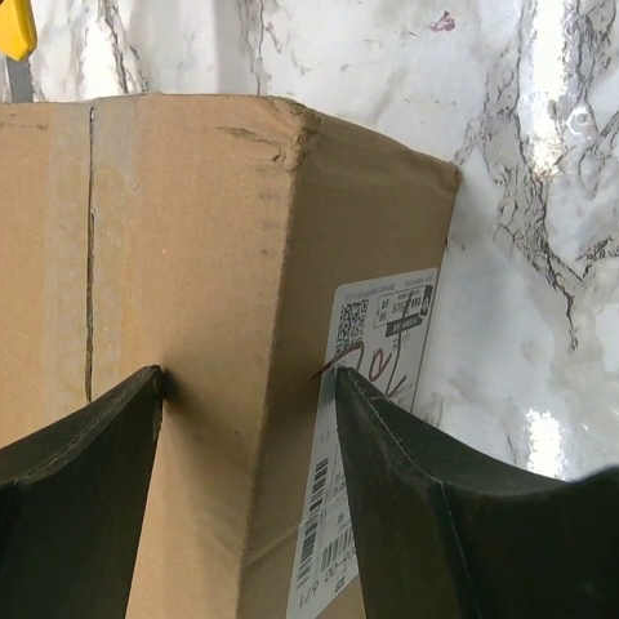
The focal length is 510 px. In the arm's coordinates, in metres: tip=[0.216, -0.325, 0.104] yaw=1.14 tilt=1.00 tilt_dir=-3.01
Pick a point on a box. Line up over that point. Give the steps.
Box: at (244, 244)
Going straight down, the gripper lands at: (247, 379)
Gap right in the image ~ 0.016 m
Gap up in the image ~ 0.038 m
Image right, in the arm's axes = (cos(yaw), sin(yaw)) = (cos(1.14), sin(1.14)) = (0.418, 0.909)
Image up, in the arm's axes = (-sin(yaw), cos(yaw)) = (-0.909, 0.418)
Move = gap right * image right + gap up * image up = 0.016 * (0.418, 0.909) + 0.038 * (-0.909, 0.418) = (-0.028, 0.030) m
Goal = tip + move = (0.216, -0.325) + (-0.028, 0.030) = (0.188, -0.295) m
Length of the move = sqrt((-0.028)**2 + 0.030**2) = 0.041 m
Already lined up (within 0.02 m)? 0.041 >= 0.02, so no
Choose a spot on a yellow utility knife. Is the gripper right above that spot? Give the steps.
Yellow utility knife: at (5, 32)
Going straight down, the gripper lands at: (247, 379)
Gap right in the image ~ -0.093 m
Gap up in the image ~ 0.118 m
Image right, in the arm's axes = (cos(yaw), sin(yaw)) = (cos(1.14), sin(1.14)) = (0.418, 0.909)
Image up, in the arm's axes = (-sin(yaw), cos(yaw)) = (-0.909, 0.418)
Move = gap right * image right + gap up * image up = -0.093 * (0.418, 0.909) + 0.118 * (-0.909, 0.418) = (-0.146, -0.035) m
Goal = tip + move = (0.216, -0.325) + (-0.146, -0.035) = (0.070, -0.360) m
Length of the move = sqrt((-0.146)**2 + (-0.035)**2) = 0.150 m
Lined up (within 0.02 m)? 0.150 >= 0.02, so no
